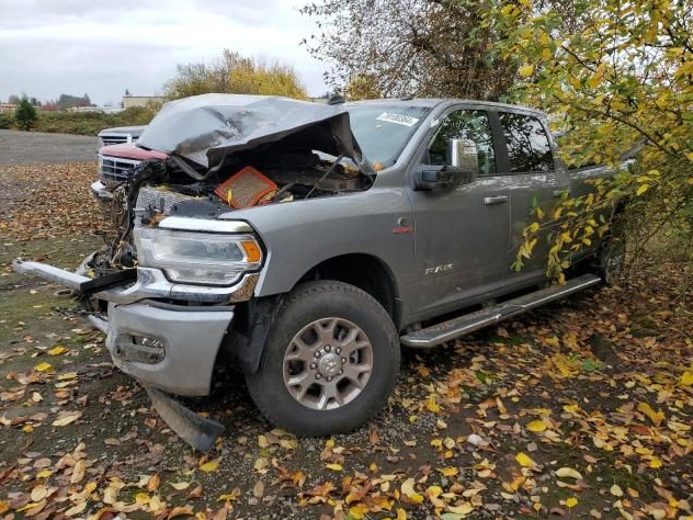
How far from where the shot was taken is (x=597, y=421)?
3.37 metres

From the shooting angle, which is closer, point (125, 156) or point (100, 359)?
point (100, 359)

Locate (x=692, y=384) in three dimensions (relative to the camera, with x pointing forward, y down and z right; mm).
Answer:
(3898, 891, 2478)

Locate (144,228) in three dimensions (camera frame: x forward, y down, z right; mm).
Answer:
(2811, -161, -1041)

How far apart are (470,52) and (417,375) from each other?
717 cm

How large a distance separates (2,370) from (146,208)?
1.72 metres

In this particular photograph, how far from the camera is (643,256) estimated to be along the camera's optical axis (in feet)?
17.6

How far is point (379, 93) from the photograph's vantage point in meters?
10.1

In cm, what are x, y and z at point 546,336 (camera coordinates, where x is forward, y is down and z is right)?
(476, 67, 175)

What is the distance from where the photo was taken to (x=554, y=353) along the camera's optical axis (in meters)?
4.39

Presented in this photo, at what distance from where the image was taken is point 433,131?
3730mm

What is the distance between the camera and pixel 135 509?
8.34ft

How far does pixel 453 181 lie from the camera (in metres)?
3.42

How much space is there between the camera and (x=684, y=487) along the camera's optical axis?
2.80 m

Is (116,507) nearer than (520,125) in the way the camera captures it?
Yes

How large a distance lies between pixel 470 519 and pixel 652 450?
51.3 inches

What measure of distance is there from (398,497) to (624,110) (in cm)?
273

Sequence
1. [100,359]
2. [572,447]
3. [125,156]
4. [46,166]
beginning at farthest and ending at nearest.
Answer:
[46,166] → [125,156] → [100,359] → [572,447]

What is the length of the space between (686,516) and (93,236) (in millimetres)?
7652

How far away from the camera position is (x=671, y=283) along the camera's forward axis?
6422 mm

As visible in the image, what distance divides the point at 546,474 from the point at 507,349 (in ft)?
5.38

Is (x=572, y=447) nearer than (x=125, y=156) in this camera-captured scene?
Yes

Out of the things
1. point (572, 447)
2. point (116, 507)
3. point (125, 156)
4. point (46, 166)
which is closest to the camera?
point (116, 507)
